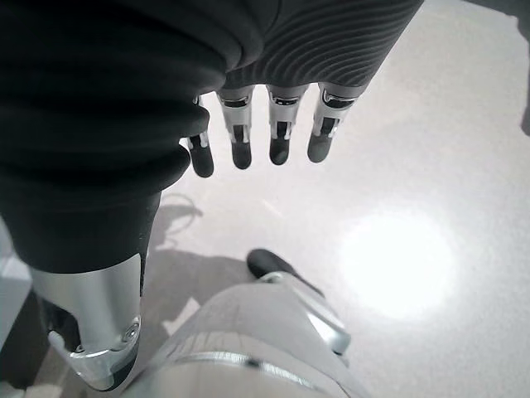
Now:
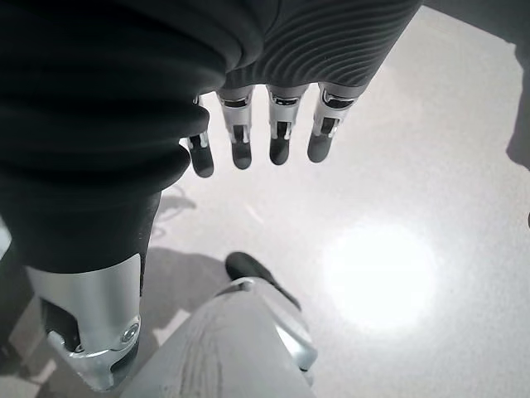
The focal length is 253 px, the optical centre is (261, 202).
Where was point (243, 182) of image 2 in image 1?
[257, 181]
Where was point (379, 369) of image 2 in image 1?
[408, 351]
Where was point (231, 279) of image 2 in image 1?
[256, 276]
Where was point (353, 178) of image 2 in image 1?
[364, 167]
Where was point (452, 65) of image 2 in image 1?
[454, 44]
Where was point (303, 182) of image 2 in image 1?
[315, 175]
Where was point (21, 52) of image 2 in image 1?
on the gripper
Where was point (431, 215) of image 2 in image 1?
[447, 195]
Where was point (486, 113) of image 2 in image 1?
[493, 88]
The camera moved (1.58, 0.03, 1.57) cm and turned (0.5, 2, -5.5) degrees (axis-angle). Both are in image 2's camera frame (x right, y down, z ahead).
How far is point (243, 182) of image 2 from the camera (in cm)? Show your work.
Match in image 1: (257, 181)
Lens distortion: small
Without the rotation = (257, 181) rotated by (-0.5, -2, 5.5) degrees = (250, 182)
Disparity in x = 250 − 243 = 7 px, too small to triangulate
Depth by eye ≈ 61.7 cm
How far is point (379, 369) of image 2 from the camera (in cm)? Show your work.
Match in image 1: (408, 351)
Lens distortion: small
Without the rotation = (408, 351) rotated by (-0.5, -2, 5.5) degrees = (382, 364)
Disparity in y = 364 − 369 = -5 px, too small to triangulate
Depth by eye ≈ 53.4 cm
